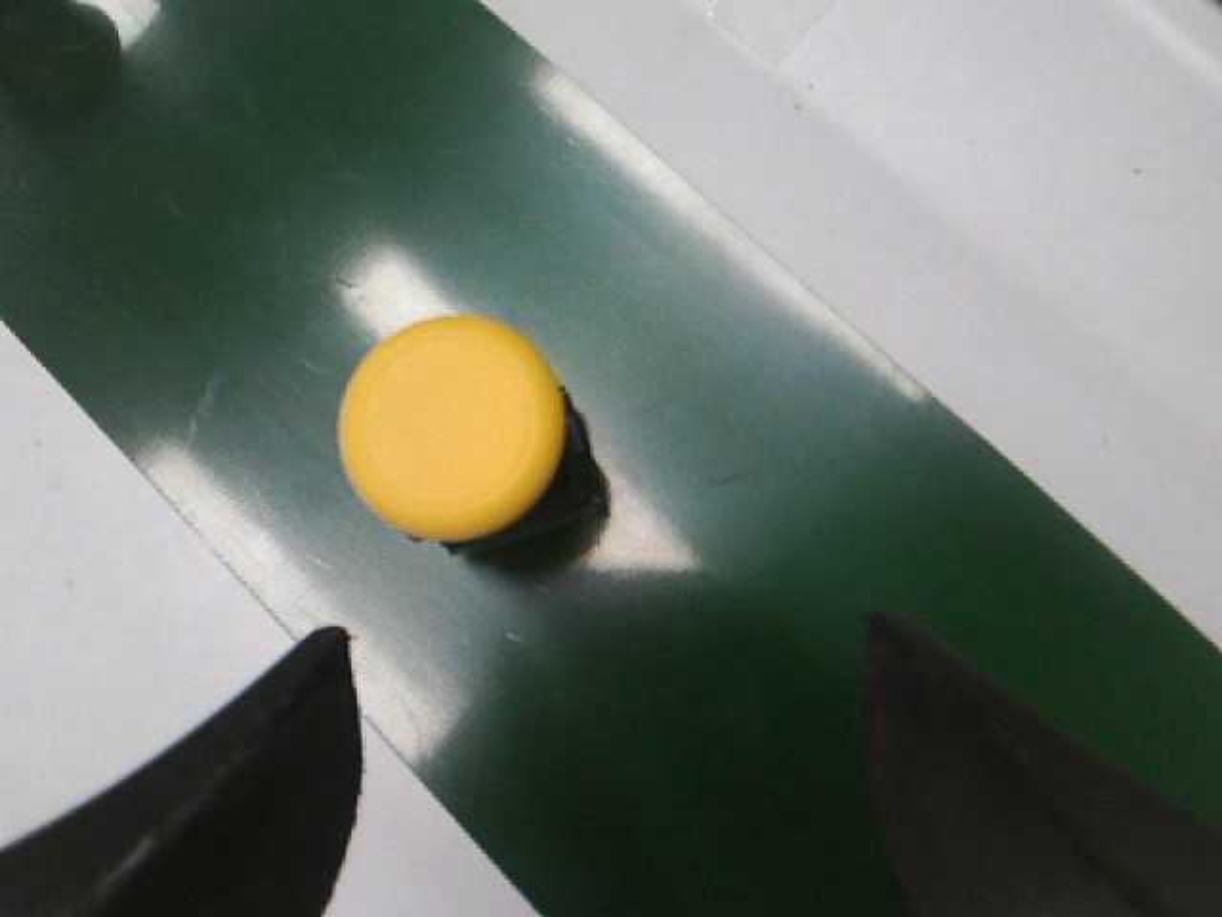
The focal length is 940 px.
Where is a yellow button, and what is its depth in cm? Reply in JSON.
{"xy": [451, 415], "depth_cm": 15.0}
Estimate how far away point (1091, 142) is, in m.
0.312
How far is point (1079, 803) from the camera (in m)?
0.075
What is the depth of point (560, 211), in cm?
24.2
